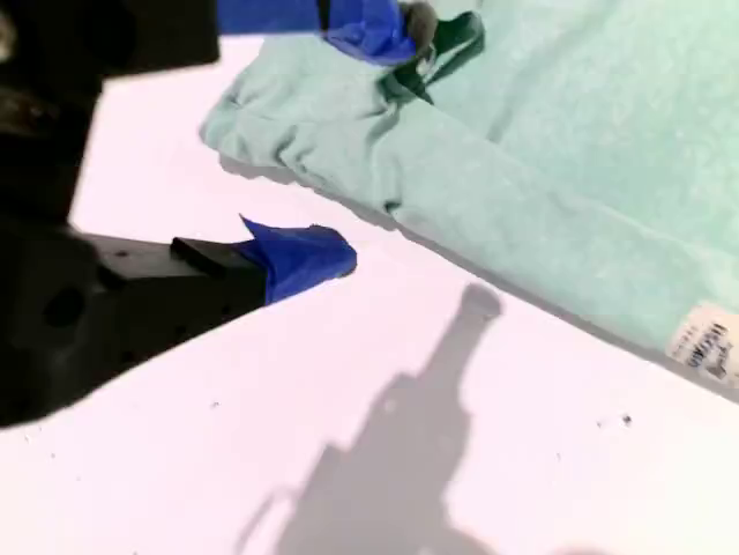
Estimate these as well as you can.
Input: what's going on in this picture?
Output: a dark gripper with blue-covered fingertips is by a pale green piece of cloth on a white surface, with a shadow falling below it.
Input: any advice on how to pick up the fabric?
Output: pinch an edge or corner gently
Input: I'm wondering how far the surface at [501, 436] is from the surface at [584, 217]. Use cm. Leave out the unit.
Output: 8.0
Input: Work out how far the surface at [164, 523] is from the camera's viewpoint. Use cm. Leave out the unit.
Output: 22.4
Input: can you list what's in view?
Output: green cloth, label, gripper fingers, white surface, shadow
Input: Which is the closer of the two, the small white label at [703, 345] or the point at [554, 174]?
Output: small white label
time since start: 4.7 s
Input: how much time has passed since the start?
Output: it's been 4.7 s since the start.
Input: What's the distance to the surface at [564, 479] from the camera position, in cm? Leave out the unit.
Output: 14.9
